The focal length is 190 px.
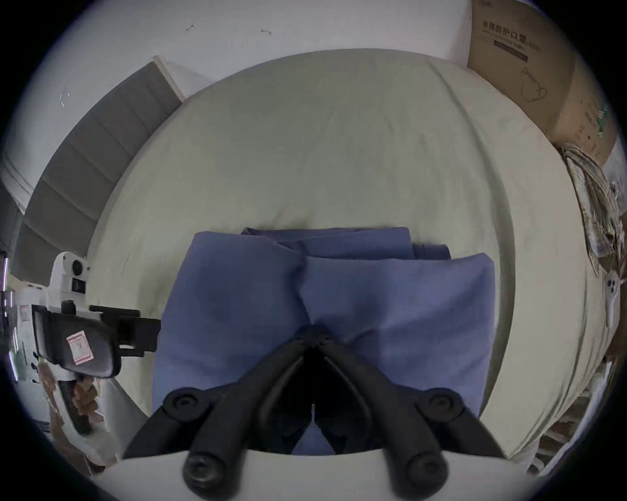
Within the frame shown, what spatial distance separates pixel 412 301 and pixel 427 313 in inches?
0.70

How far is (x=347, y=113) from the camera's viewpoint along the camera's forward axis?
209 millimetres

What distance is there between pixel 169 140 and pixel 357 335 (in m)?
0.594

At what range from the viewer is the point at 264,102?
0.913 feet

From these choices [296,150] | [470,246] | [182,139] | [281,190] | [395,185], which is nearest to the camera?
[470,246]

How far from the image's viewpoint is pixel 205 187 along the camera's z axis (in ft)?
0.671

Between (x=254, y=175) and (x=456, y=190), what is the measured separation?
21.1 centimetres

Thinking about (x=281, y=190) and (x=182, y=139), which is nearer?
(x=281, y=190)

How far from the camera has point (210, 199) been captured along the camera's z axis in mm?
193

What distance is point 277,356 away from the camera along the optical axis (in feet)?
0.244

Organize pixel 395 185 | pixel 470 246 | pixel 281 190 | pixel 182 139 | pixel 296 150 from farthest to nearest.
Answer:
pixel 182 139 → pixel 296 150 → pixel 281 190 → pixel 395 185 → pixel 470 246

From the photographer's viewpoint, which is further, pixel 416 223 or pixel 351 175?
pixel 351 175

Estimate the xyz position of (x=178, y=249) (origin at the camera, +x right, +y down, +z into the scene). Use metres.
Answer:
(-0.155, -0.001, 0.177)

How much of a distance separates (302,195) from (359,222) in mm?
59

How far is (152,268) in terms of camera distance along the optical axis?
178mm

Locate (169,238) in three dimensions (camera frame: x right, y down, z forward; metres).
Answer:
(-0.179, -0.015, 0.187)

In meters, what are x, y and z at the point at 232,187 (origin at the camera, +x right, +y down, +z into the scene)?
(-0.092, -0.072, 0.191)

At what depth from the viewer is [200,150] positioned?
0.253 m

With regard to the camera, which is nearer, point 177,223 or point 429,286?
point 429,286

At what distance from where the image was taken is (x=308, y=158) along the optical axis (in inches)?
7.27

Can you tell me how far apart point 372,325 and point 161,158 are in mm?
513

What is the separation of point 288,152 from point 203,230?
0.425 feet

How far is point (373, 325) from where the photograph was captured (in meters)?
0.123
